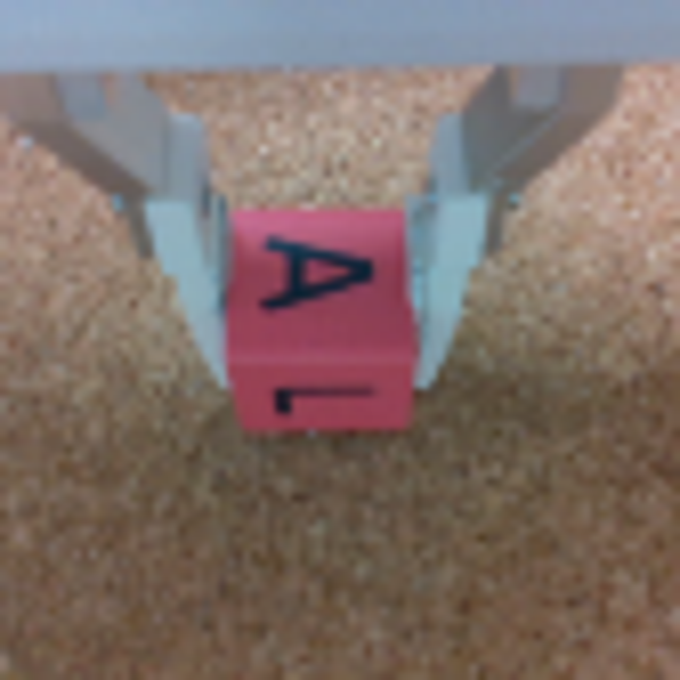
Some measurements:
pink block pixel: x=335, y=327
